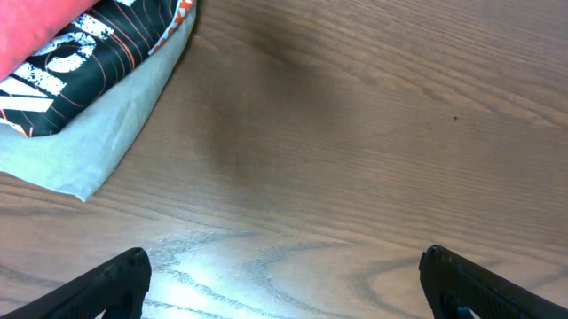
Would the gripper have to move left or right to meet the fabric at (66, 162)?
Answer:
Left, as far as I can tell.
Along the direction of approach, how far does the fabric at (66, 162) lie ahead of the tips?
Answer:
Something like 14.2 cm.
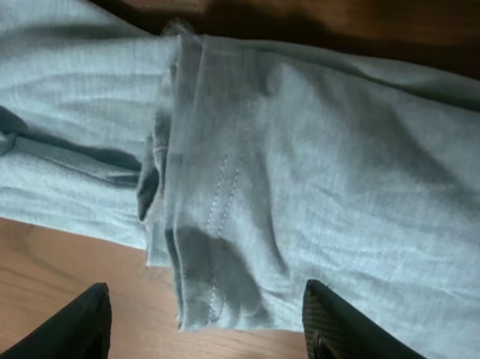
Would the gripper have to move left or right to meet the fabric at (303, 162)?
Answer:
Right, as far as I can tell.
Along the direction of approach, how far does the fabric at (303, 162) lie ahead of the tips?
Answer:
Something like 5.3 cm.
